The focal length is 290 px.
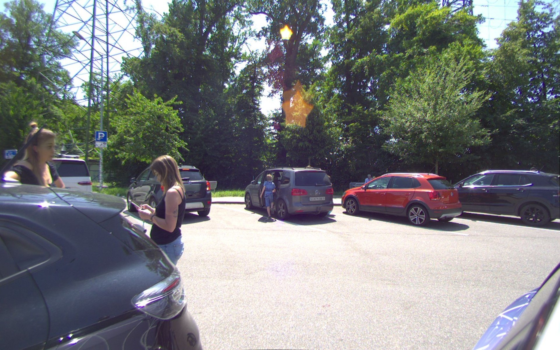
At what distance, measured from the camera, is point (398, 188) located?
29.2 ft

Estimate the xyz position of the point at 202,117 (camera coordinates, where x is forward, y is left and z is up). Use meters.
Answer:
(26.99, 6.84, 4.84)

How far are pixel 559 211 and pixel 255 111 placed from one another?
72.4 feet

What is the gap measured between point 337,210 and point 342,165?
48.8 feet

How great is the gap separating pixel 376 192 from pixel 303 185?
8.46ft

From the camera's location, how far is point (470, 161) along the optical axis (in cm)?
2020

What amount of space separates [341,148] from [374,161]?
128 inches

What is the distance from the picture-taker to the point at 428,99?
17880 millimetres

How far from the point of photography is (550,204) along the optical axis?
8.14 m

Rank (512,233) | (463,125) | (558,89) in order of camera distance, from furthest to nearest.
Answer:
(558,89) > (463,125) > (512,233)

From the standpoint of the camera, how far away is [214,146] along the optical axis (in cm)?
2611

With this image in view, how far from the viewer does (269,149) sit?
27067 mm

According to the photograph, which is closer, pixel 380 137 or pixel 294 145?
pixel 294 145

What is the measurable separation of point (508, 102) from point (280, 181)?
2163 cm

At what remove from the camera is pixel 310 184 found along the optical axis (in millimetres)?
8844

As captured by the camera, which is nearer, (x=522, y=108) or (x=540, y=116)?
(x=540, y=116)

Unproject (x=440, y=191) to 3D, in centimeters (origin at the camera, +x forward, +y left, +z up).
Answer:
(803, -456, -54)

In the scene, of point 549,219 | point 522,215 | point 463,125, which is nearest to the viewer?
point 549,219

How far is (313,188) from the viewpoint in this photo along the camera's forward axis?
889 cm

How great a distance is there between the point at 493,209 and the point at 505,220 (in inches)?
19.1

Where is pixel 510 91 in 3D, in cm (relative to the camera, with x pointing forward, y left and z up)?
(2126, -1722, 569)

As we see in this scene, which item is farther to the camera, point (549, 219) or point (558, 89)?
point (558, 89)

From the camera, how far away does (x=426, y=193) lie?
321 inches
